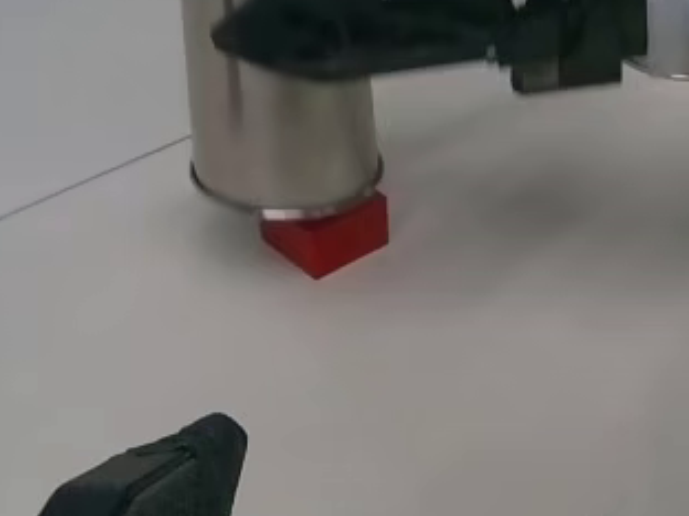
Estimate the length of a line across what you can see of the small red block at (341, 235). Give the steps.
Actual size ≈ 3.9 cm
Opposite edges: (272, 249), (387, 227)
Size in the image = √((387 − 272)² + (249 − 227)²) = 117 px
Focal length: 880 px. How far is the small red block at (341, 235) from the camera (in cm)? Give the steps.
Distance = focal length × actual size ÷ size in the image = 880 × 3.9 ÷ 117 = 29.3 cm
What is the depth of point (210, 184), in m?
0.268
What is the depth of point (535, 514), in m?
0.213
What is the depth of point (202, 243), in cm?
29.8
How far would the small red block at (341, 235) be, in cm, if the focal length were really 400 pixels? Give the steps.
Distance = focal length × actual size ÷ size in the image = 400 × 3.9 ÷ 117 = 13.3 cm
